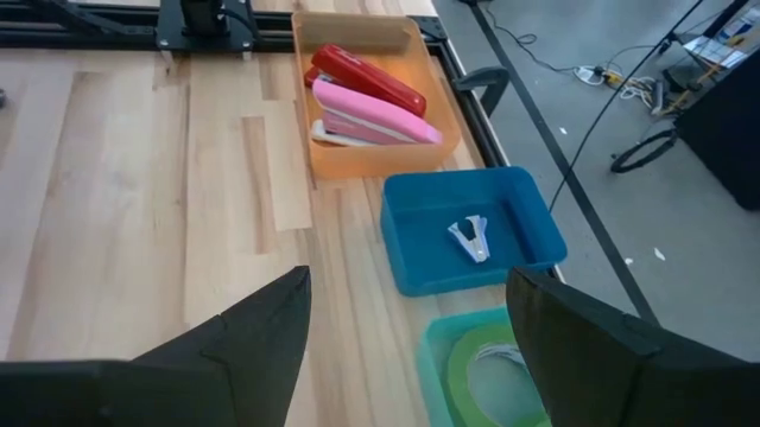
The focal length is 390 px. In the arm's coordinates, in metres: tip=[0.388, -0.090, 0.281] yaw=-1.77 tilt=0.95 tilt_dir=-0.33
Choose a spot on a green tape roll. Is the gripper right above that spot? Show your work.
Green tape roll: pixel (487, 337)
Going straight down, the gripper lands at: (330, 409)
Error right in the picture ≈ 0.152 m
Error up in the picture ≈ 0.065 m
Picture right, in the arm's axes = (cos(yaw), sin(yaw)) = (cos(-1.77), sin(-1.77)) = (-0.198, -0.980)
Picture up, in the arm's axes = (-sin(yaw), cos(yaw)) = (0.980, -0.198)
Move = error right × picture right + error up × picture up = 0.152 × (-0.198, -0.980) + 0.065 × (0.980, -0.198) = (0.034, -0.162) m
New position = tip + move = (0.388, -0.090) + (0.034, -0.162) = (0.422, -0.252) m
Length of the move = √(0.034² + (-0.162)²) = 0.166 m
Lined up (within 0.02 m)? 0.166 ≥ 0.02, so no
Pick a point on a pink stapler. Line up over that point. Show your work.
Pink stapler: pixel (365, 119)
Going straight down, the gripper lands at: (330, 409)
Error right in the picture ≈ 0.015 m
Error up in the picture ≈ 0.309 m
Picture right, in the arm's axes = (cos(yaw), sin(yaw)) = (cos(-1.77), sin(-1.77)) = (-0.198, -0.980)
Picture up, in the arm's axes = (-sin(yaw), cos(yaw)) = (0.980, -0.198)
Move = error right × picture right + error up × picture up = 0.015 × (-0.198, -0.980) + 0.309 × (0.980, -0.198) = (0.300, -0.076) m
New position = tip + move = (0.388, -0.090) + (0.300, -0.076) = (0.688, -0.166) m
Length of the move = √(0.300² + (-0.076)²) = 0.309 m
Lined up to begin with (within 0.02 m)? 0.309 ≥ 0.02, so no
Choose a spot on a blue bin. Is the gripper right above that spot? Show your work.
Blue bin: pixel (429, 199)
Going straight down, the gripper lands at: (330, 409)
Error right in the picture ≈ 0.103 m
Error up in the picture ≈ 0.230 m
Picture right, in the arm's axes = (cos(yaw), sin(yaw)) = (cos(-1.77), sin(-1.77)) = (-0.198, -0.980)
Picture up, in the arm's axes = (-sin(yaw), cos(yaw)) = (0.980, -0.198)
Move = error right × picture right + error up × picture up = 0.103 × (-0.198, -0.980) + 0.230 × (0.980, -0.198) = (0.205, -0.146) m
New position = tip + move = (0.388, -0.090) + (0.205, -0.146) = (0.593, -0.236) m
Length of the move = √(0.205² + (-0.146)²) = 0.252 m
Lined up (within 0.02 m)? 0.252 ≥ 0.02, so no
